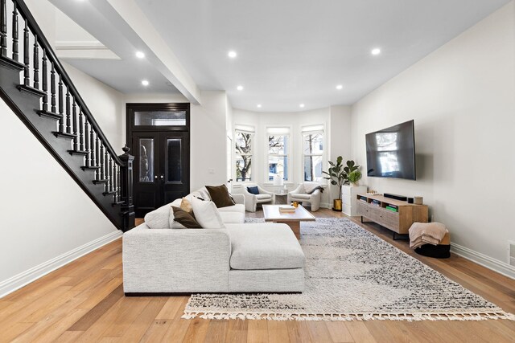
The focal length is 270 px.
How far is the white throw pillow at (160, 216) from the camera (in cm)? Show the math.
Edge pixels: (144, 216), (170, 216)
Real size ≈ 23.6 cm
Apparent size = 170 - 144 = 26 px
Depth = focal length * real size / apparent size = 270 * 23.6 / 26 = 245.1 cm
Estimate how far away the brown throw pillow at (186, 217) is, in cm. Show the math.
Edge pixels: (171, 206), (202, 228)
Real size ≈ 33.7 cm
Apparent size = sqrt((202 - 171)^2 + (228 - 206)^2) = 38 px
Depth = focal length * real size / apparent size = 270 * 33.7 / 38 = 239.4 cm
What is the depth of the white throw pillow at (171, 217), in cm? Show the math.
Edge pixels: (171, 205), (183, 229)
Real size ≈ 24.5 cm
Apparent size = sqrt((183 - 171)^2 + (229 - 205)^2) = 27 px
Depth = focal length * real size / apparent size = 270 * 24.5 / 27 = 245.0 cm
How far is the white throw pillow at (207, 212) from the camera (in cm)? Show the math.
Edge pixels: (191, 197), (224, 228)
Real size ≈ 41.7 cm
Apparent size = sqrt((224 - 191)^2 + (228 - 197)^2) = 45 px
Depth = focal length * real size / apparent size = 270 * 41.7 / 45 = 250.2 cm
